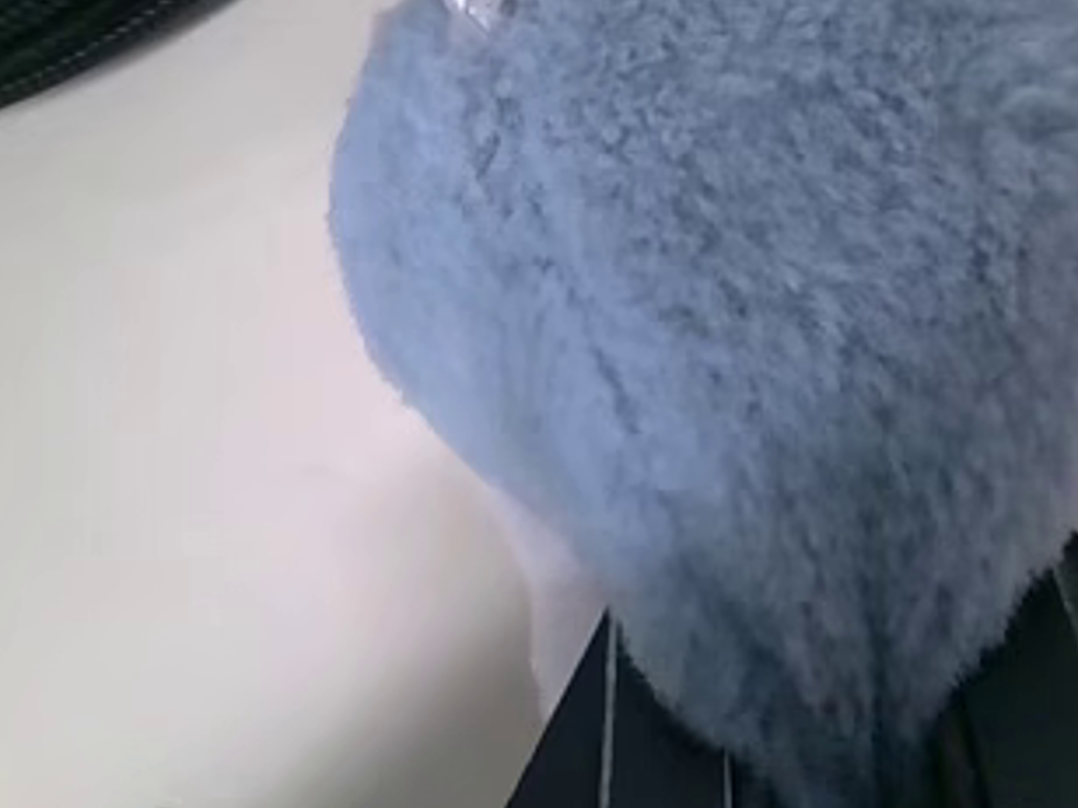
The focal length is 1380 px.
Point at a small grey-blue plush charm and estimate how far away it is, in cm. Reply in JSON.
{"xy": [764, 250], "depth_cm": 6.6}
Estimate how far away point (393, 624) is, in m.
0.134
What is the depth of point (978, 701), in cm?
6.7
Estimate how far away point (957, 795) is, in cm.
6.5
